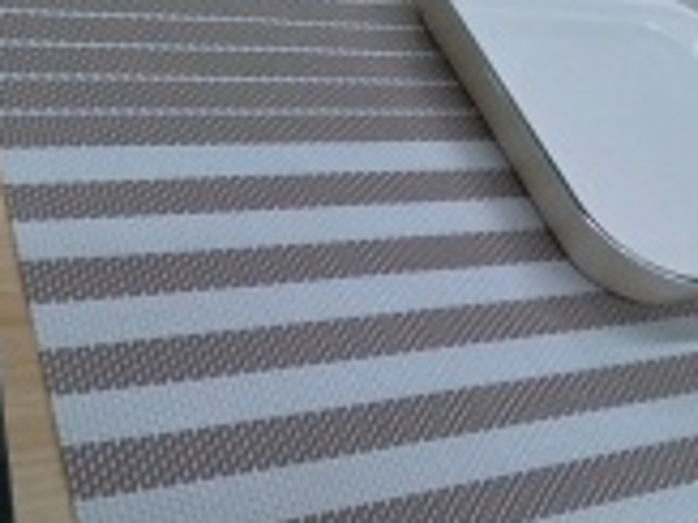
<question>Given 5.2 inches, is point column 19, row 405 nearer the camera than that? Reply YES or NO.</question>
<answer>NO</answer>
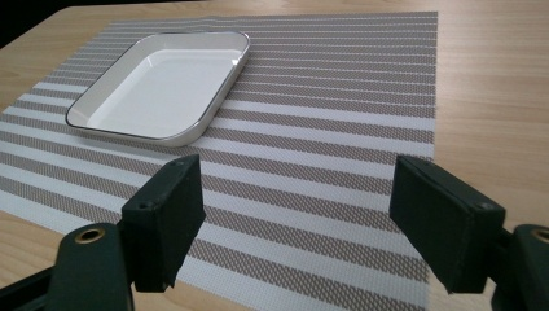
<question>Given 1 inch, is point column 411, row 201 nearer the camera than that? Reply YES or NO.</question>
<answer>NO</answer>
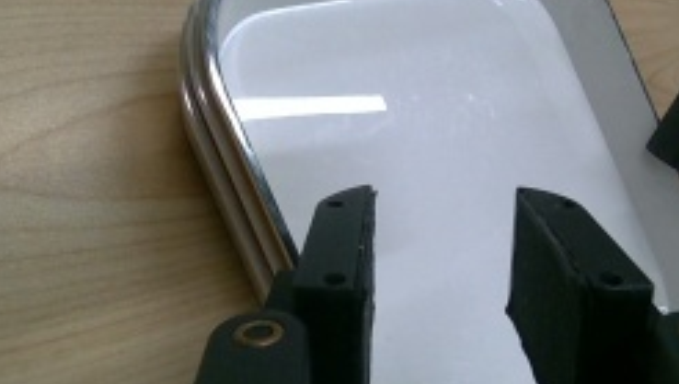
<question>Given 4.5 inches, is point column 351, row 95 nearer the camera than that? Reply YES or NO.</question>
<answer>NO</answer>
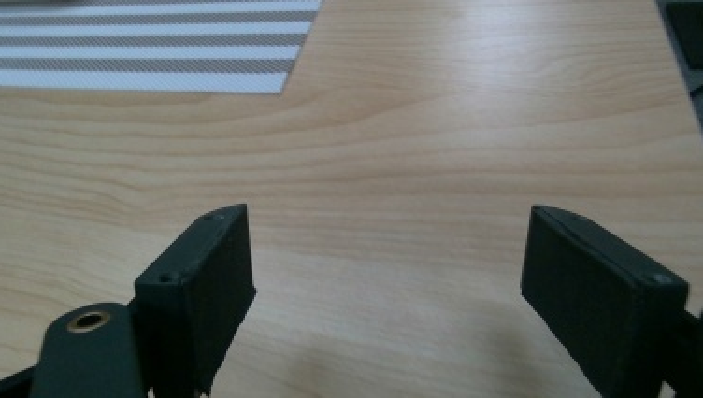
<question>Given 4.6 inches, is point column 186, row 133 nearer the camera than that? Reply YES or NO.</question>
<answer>NO</answer>
